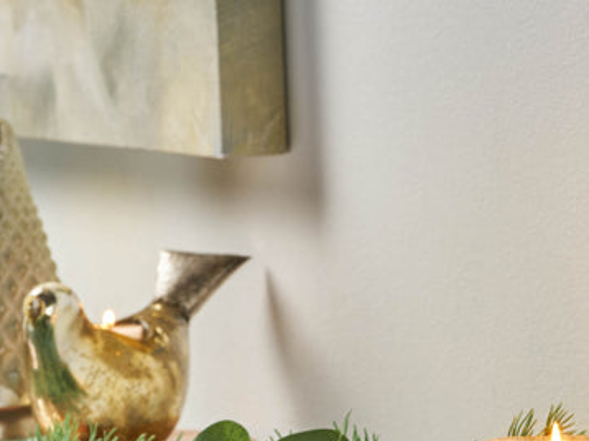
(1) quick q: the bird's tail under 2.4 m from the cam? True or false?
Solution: True.
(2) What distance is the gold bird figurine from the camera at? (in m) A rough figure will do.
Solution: 1.3 m.
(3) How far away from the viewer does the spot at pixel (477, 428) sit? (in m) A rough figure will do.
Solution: 1.3 m.
